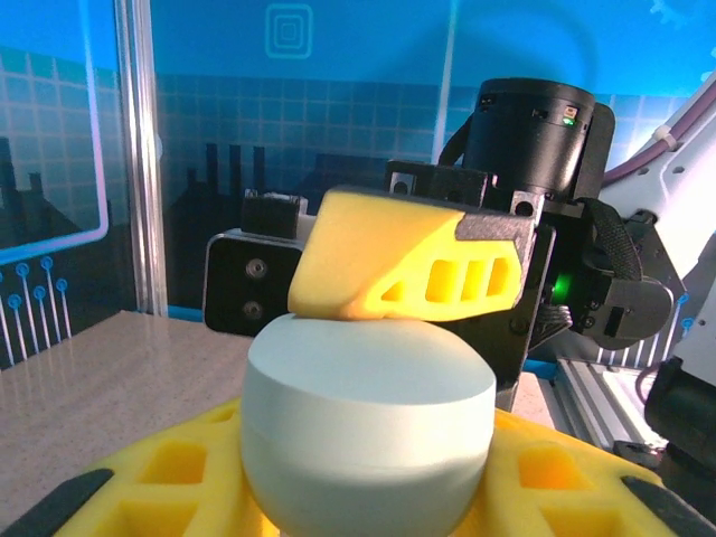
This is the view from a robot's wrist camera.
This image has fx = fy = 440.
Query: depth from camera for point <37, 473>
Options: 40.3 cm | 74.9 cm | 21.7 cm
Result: 40.3 cm
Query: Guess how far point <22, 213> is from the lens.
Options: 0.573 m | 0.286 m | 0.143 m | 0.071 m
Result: 0.573 m
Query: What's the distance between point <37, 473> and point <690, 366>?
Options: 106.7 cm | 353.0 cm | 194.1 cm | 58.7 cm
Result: 58.7 cm
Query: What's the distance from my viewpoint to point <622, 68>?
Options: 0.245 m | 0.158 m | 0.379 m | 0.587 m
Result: 0.587 m
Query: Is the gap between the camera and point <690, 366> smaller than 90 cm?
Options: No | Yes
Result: Yes
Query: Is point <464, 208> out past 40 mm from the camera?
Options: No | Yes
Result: Yes
